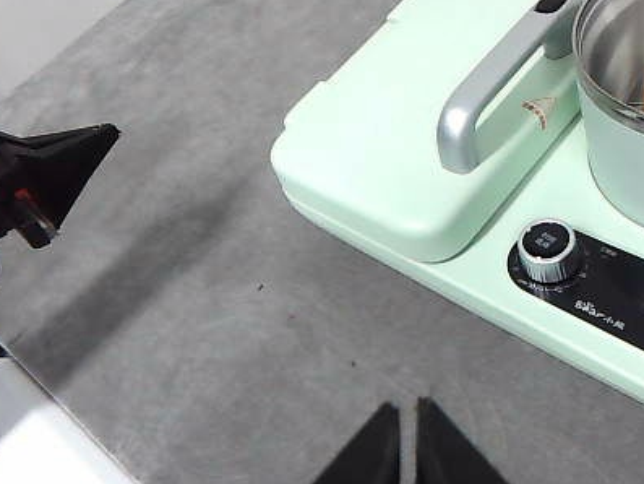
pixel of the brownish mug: no brownish mug in this image
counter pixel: (214, 286)
